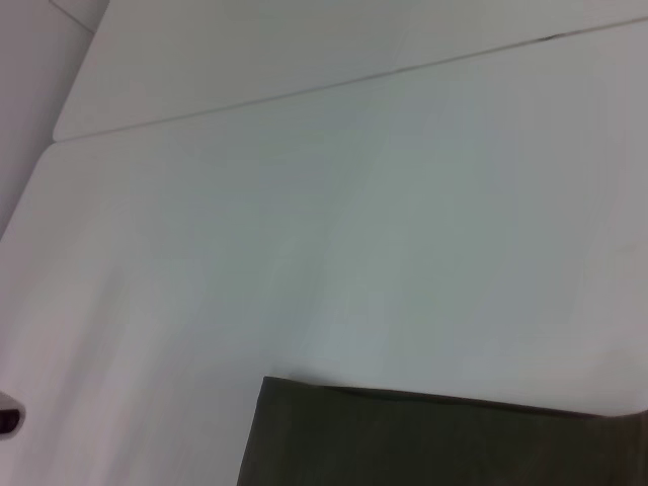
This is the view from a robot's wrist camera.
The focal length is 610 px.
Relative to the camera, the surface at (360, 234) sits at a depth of 42 centimeters.
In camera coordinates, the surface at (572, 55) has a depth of 38 centimeters.
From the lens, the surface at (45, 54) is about 87 centimeters away.
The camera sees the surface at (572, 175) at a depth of 34 centimeters.
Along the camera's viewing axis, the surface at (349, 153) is 46 centimeters out.
